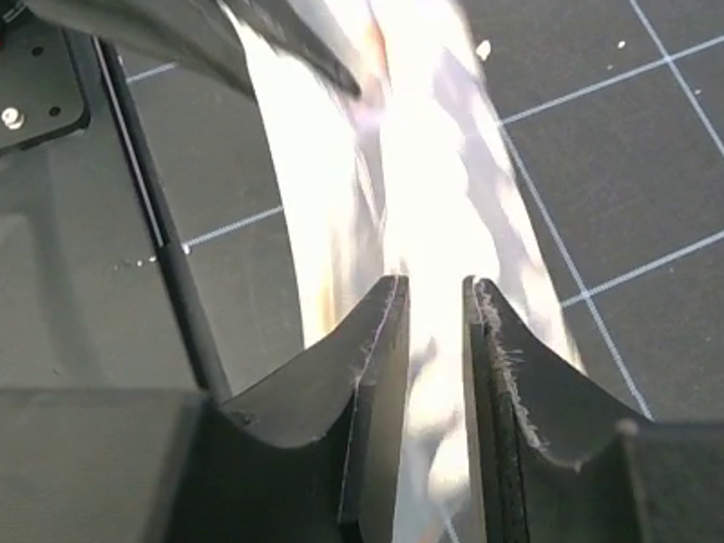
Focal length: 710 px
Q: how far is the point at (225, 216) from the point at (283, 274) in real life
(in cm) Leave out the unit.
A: 4.4
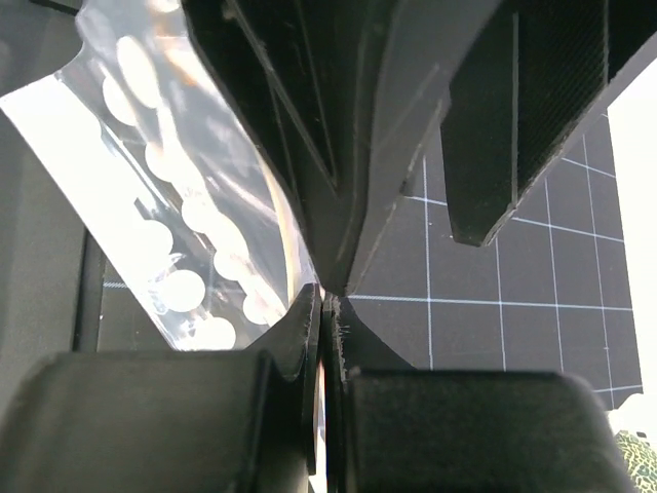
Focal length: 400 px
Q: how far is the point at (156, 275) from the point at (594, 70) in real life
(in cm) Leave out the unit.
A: 27.7
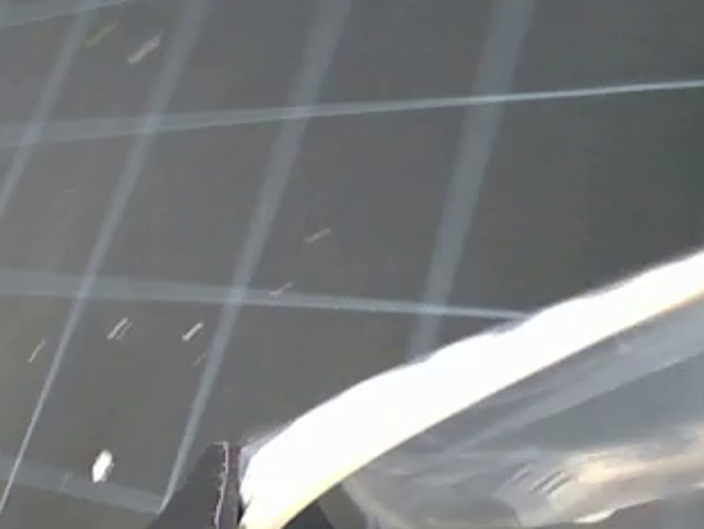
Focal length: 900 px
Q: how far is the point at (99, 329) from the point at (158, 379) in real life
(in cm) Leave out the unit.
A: 5.7
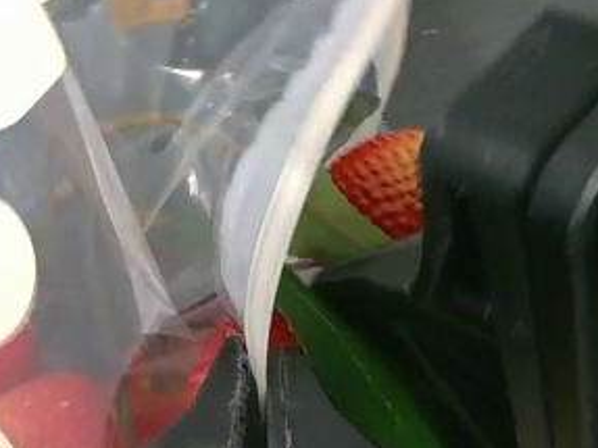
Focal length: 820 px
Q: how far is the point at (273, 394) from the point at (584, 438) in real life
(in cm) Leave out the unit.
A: 4.1
